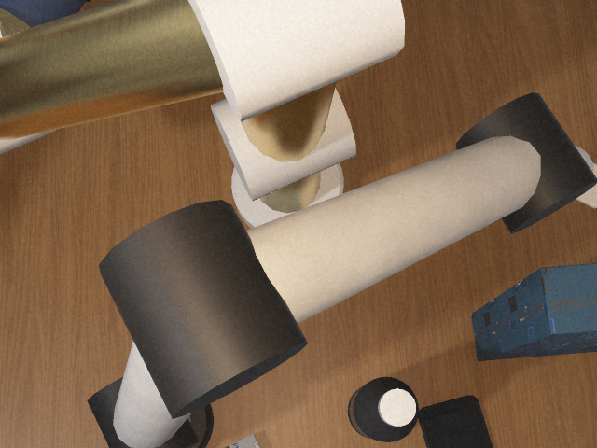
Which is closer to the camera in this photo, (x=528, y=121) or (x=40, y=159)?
(x=528, y=121)

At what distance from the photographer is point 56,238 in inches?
36.04

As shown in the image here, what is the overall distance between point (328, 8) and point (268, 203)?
45.4 centimetres

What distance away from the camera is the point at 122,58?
19.47 inches

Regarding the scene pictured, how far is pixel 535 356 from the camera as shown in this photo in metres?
0.862

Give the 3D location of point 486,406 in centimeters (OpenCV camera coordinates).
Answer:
(20.9, 20.3, 86.2)

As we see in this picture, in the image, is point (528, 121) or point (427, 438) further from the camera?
point (427, 438)

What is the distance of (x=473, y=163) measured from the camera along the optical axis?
0.527 metres

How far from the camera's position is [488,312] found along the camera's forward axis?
80.5 centimetres

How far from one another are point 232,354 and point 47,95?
0.279m

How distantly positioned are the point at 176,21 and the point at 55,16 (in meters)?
0.220

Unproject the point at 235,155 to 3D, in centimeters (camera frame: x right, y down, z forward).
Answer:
(-5.6, -6.1, 68.8)

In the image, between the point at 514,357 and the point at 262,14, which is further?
the point at 514,357

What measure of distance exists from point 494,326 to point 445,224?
328 millimetres

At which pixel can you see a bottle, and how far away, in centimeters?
[383, 410], 63.8 centimeters

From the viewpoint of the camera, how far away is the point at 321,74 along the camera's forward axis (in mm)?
455

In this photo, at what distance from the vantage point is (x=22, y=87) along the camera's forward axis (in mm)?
542

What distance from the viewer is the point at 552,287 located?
0.616 meters
